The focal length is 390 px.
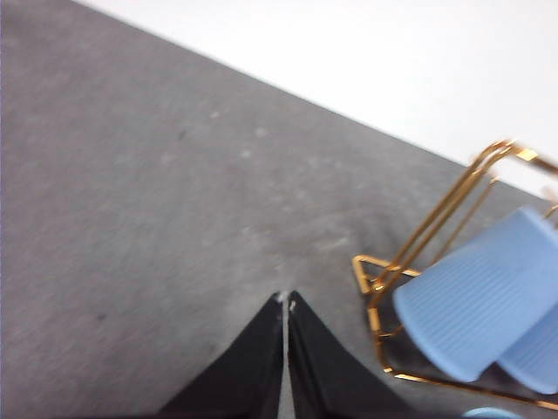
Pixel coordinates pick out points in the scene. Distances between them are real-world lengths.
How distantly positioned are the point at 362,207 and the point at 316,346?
43.0 cm

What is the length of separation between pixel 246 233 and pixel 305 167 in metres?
0.19

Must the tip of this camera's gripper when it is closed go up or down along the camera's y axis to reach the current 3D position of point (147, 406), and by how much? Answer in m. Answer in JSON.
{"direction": "down", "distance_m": 0.081}

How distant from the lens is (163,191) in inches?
14.54

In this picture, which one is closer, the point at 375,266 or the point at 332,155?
the point at 375,266

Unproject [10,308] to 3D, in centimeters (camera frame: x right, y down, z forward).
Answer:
(-16.2, 5.8, 23.3)

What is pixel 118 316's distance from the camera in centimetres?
25.7

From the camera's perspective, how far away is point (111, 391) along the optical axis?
0.22 metres

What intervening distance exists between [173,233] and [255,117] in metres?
0.30

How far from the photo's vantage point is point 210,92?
582 mm

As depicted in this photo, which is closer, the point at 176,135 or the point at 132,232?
the point at 132,232

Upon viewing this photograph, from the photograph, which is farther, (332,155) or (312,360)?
(332,155)

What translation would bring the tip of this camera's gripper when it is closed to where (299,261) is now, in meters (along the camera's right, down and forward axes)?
(0.012, 0.019, 0.251)

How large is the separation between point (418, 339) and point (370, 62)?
1.792 feet

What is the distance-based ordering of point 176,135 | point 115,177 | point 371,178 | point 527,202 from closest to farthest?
point 115,177 < point 176,135 < point 371,178 < point 527,202

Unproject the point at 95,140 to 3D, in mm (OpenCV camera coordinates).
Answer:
(-184, -68, 386)

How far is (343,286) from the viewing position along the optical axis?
0.37m

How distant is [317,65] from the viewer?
0.70 m

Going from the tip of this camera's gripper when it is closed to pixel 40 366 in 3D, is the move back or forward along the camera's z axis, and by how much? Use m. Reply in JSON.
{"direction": "forward", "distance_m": 0.094}

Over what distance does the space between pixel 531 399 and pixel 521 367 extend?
9.2cm

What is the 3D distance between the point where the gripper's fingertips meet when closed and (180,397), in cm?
5.5

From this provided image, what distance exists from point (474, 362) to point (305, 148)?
36.9 centimetres

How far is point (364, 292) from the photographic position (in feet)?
1.24

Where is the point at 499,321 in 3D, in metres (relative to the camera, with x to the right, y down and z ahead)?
(0.140, 0.073, 0.262)

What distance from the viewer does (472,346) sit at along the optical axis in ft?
0.88

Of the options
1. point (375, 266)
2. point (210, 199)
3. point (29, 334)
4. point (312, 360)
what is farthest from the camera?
point (375, 266)

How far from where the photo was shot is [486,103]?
74.3 centimetres
